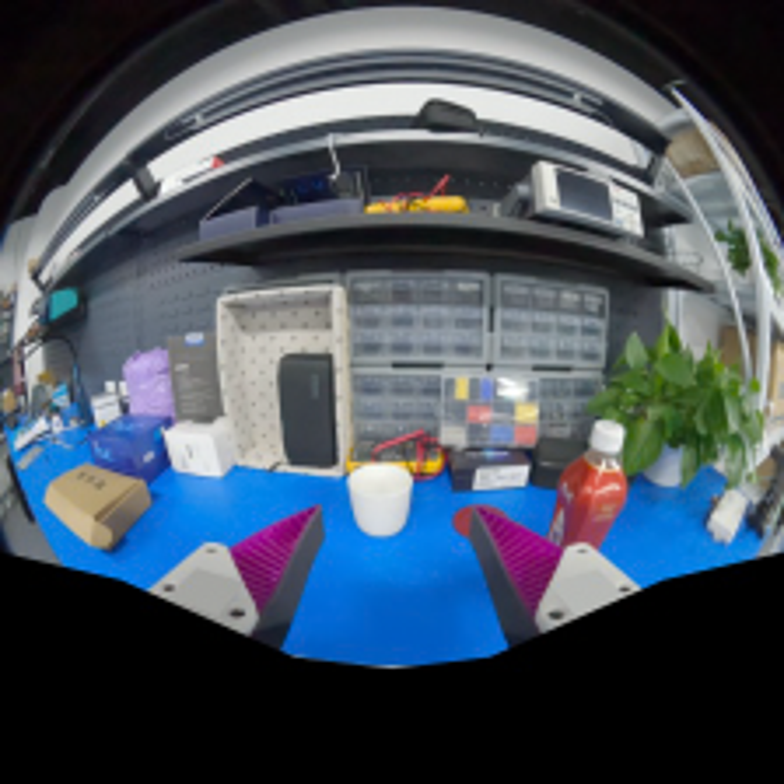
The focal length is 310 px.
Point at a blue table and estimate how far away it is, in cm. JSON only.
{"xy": [386, 596], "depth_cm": 29.4}
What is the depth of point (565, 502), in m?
0.209
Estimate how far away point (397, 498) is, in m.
0.372
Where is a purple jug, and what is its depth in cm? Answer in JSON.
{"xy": [148, 383], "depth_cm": 56.5}
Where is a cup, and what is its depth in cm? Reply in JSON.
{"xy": [379, 498], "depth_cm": 36.4}
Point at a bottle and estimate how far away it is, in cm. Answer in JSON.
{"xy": [593, 488], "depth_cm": 18.2}
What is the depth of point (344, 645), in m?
0.221
